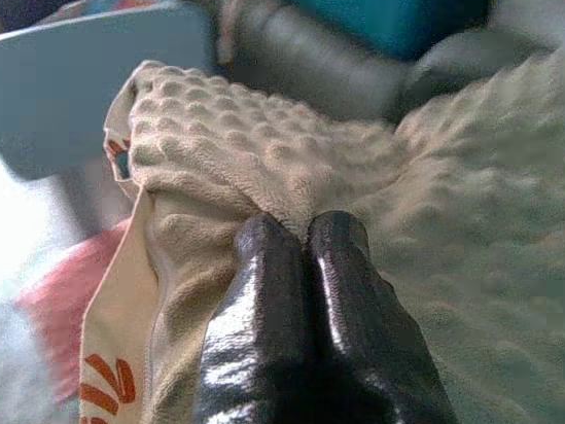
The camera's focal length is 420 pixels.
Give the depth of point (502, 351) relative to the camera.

Along the camera's viewing axis, point (502, 351) is 9.4 cm out.

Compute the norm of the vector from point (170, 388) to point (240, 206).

Point (240, 206) lies at a distance from point (170, 388) of about 4.7 cm.

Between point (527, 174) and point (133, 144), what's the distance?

From point (527, 174) to point (133, 144) it is 14.2 cm.

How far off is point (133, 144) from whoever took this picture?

The picture puts point (133, 144) at a depth of 14.4 cm.

